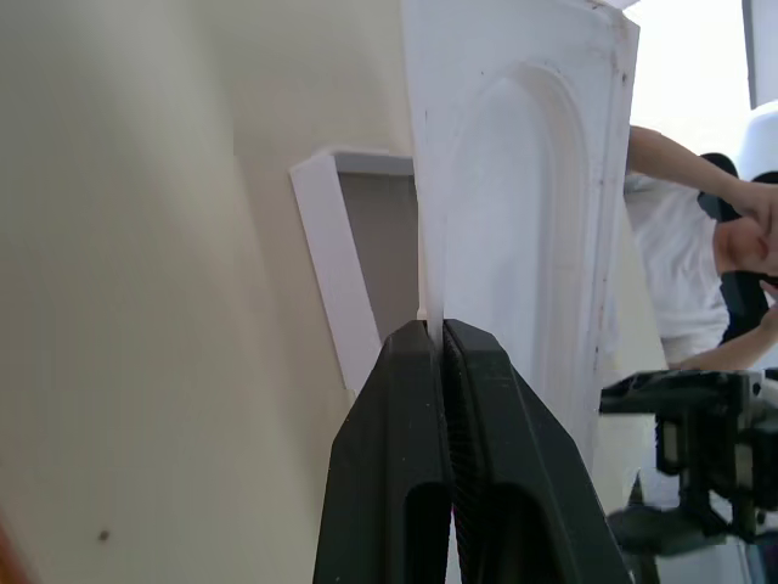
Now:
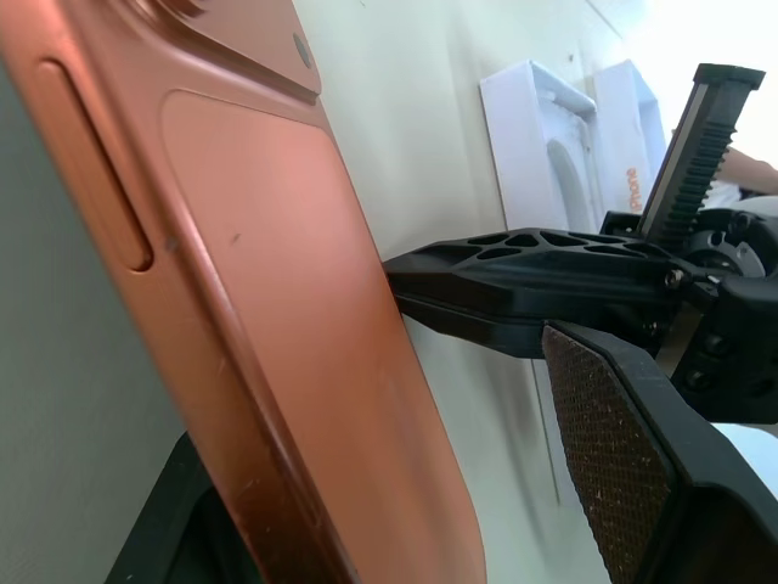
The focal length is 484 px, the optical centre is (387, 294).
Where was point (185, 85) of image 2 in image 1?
out of view
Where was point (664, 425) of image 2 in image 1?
on the gripper
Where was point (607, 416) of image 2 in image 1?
on the gripper
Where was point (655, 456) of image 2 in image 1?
on the gripper
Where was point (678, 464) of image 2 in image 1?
on the gripper
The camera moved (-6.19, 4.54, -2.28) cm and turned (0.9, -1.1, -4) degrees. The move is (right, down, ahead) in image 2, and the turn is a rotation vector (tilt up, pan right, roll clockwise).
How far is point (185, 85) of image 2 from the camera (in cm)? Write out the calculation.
Match in image 1: out of view, so can't triangulate
Depth by eye ≈ 6.0 cm
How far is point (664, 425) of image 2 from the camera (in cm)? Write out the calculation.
Match in image 1: it moves with the camera, so can't triangulate
Depth by eye ≈ 6.2 cm
